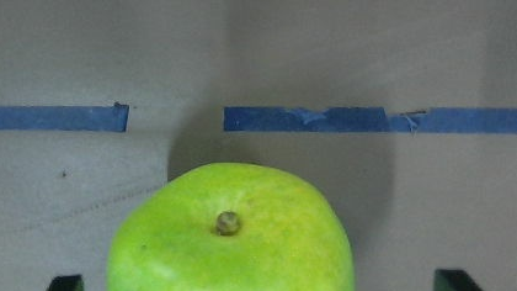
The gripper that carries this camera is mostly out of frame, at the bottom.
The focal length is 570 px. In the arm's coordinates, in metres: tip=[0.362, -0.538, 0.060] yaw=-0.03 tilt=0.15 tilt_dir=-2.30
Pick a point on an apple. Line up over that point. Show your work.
Apple: pixel (230, 270)
Going straight down, the gripper lands at: (255, 285)
Error right in the image ≈ -0.007 m
Error up in the image ≈ 0.005 m
Image right, in the arm's axes = (cos(yaw), sin(yaw)) = (cos(-0.03), sin(-0.03)) = (1.000, -0.030)
Image up, in the arm's axes = (-sin(yaw), cos(yaw)) = (0.030, 1.000)
Move = error right * image right + error up * image up = -0.007 * (1.000, -0.030) + 0.005 * (0.030, 1.000) = (-0.007, 0.005) m
New position = tip + move = (0.362, -0.538) + (-0.007, 0.005) = (0.355, -0.533) m
Length of the move = sqrt((-0.007)^2 + 0.005^2) = 0.009 m
Lined up before moving (within 0.02 m)? 0.009 < 0.02, so yes
